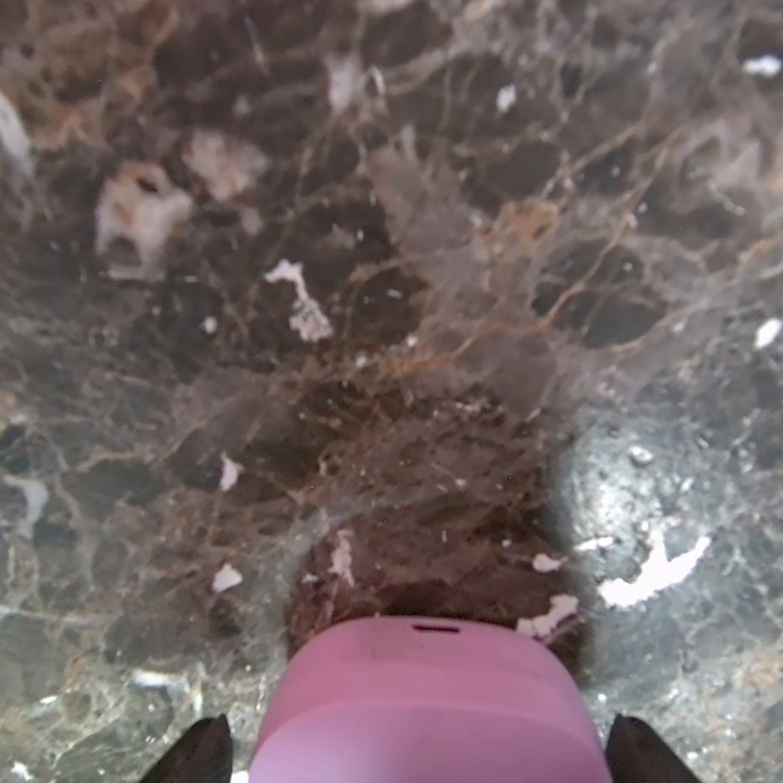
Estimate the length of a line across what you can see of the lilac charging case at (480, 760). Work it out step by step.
True size ≈ 5.4 cm
Endpoints: (257, 746), (607, 768)
Size in the image = √((607 − 257)² + (768 − 746)²) = 351 px
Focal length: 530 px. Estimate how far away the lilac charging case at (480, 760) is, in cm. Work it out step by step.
Distance from the camera = focal length × true size / size in the image = 530 × 5.4 / 351 = 8.2 cm
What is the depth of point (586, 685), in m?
0.11
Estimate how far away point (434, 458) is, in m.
0.09
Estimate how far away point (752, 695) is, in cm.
10.6
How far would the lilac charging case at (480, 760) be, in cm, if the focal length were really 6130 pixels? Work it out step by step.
Distance from the camera = focal length × true size / size in the image = 6130 × 5.4 / 351 = 94.3 cm
